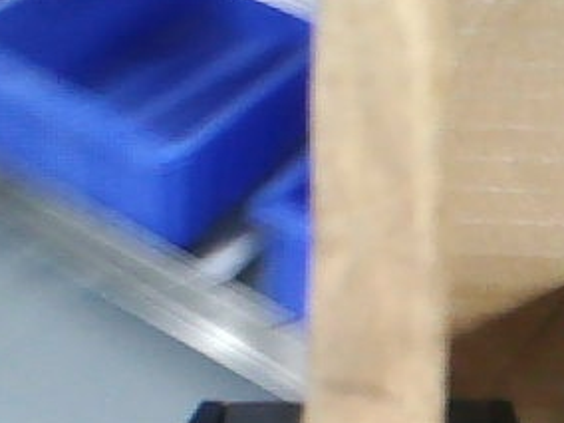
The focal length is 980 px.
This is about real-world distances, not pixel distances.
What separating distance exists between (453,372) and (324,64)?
0.178m

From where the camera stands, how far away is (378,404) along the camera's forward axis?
71mm

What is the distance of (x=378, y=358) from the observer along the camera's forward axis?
71 mm

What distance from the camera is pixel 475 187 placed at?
0.237 m

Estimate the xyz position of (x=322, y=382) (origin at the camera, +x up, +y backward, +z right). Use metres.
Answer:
(-0.012, -0.071, 0.003)

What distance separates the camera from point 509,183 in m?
0.238

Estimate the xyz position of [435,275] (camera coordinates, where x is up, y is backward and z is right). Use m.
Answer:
(-0.005, -0.071, 0.011)

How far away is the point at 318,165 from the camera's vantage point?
0.229 feet

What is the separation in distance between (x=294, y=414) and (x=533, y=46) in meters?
0.155

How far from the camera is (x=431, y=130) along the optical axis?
0.227 ft

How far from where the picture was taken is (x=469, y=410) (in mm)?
105

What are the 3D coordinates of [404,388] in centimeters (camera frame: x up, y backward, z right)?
(-1.3, -7.1, 0.9)

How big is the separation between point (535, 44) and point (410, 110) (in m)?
0.177

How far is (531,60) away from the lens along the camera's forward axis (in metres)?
0.234

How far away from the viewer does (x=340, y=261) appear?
0.071m
